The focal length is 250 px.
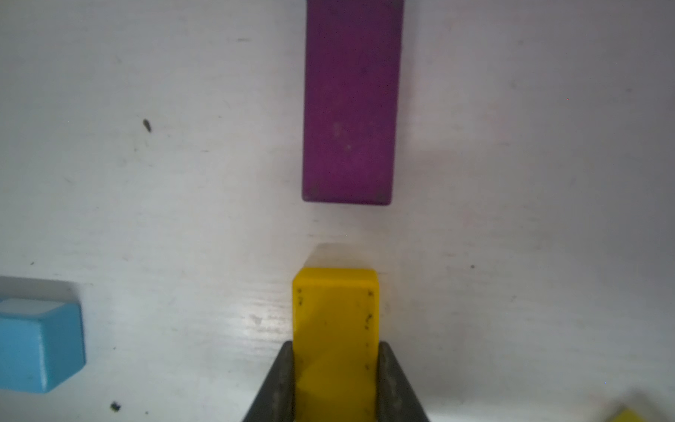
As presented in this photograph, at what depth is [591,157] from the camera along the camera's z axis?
0.280 ft

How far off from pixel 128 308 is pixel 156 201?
4.5 cm

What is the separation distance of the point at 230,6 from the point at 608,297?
16.3 centimetres

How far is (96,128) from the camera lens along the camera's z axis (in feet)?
0.309

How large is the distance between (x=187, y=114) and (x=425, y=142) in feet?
0.283

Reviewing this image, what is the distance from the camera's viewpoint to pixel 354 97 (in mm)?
77

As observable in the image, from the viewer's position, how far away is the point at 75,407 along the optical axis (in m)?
0.109

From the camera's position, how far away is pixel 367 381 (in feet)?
0.262

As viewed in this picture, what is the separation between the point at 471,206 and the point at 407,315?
4.4 centimetres

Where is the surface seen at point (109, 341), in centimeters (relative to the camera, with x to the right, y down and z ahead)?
(-9.7, 5.1, 10.4)

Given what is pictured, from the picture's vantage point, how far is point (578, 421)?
9.5 centimetres

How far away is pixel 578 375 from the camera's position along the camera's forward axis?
9.3 cm

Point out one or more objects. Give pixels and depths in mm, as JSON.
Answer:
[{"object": "flat purple rectangular block", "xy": [348, 98], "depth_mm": 77}, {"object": "small flat yellow rectangular block", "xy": [336, 308], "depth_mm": 80}]

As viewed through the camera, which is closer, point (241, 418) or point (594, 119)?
point (594, 119)

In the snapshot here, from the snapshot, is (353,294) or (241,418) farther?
(241,418)

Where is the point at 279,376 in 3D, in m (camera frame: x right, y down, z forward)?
(-0.017, 0.046, 0.075)

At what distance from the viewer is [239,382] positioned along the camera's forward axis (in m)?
0.103
